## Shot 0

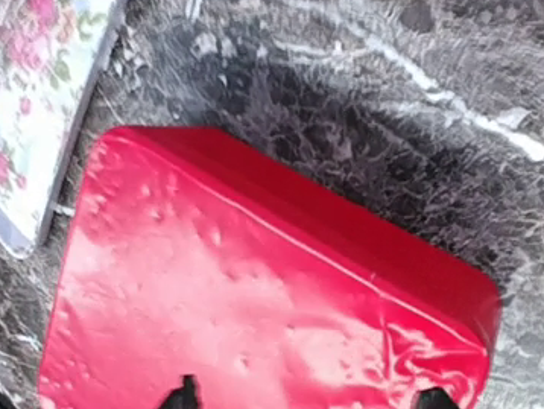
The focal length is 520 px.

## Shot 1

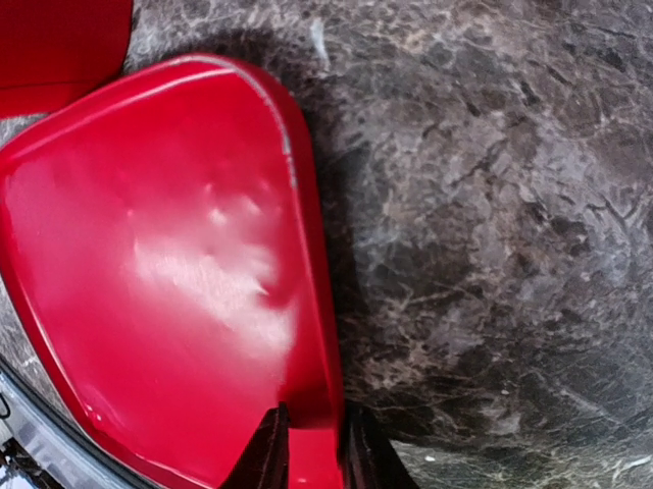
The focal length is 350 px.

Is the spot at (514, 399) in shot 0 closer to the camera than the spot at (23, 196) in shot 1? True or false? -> False.
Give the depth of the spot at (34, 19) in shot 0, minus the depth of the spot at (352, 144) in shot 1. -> 0.253m.
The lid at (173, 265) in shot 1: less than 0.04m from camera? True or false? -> False.
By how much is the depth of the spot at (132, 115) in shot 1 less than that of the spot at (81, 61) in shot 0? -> 0.223m.
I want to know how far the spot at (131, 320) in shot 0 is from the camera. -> Around 0.221m.
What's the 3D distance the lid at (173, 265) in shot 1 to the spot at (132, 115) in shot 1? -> Around 0.042m.
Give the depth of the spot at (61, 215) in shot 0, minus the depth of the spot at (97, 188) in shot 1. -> 0.238m.
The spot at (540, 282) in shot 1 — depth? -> Around 0.063m.
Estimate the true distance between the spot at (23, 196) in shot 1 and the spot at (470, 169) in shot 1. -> Around 0.168m.
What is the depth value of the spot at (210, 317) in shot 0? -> Around 0.199m.
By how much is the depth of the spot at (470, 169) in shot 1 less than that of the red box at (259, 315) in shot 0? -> 0.126m.
